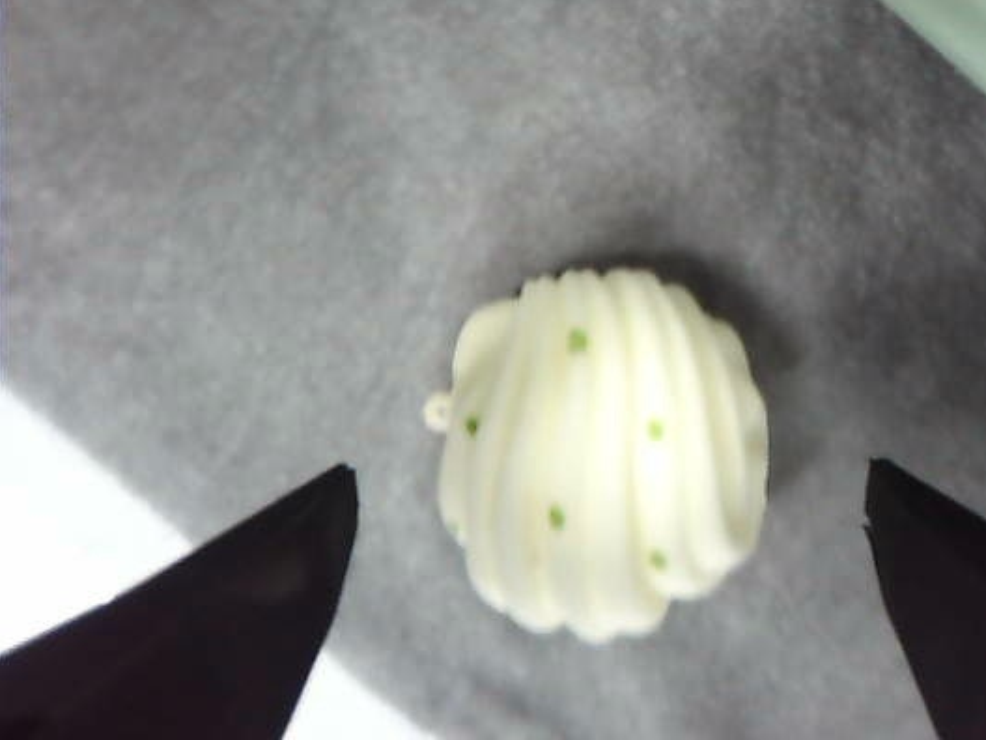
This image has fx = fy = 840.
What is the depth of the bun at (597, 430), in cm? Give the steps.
True span ≈ 5.6 cm
Endpoints: (573, 269), (629, 636)
Apparent span = sqrt((629 - 573)^2 + (636 - 269)^2) = 371 px
Depth = focal length * true span / apparent span = 840 * 5.6 / 371 = 12.7 cm
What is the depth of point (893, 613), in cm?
11.3
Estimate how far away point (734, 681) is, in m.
0.153
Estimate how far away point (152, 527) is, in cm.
15.8
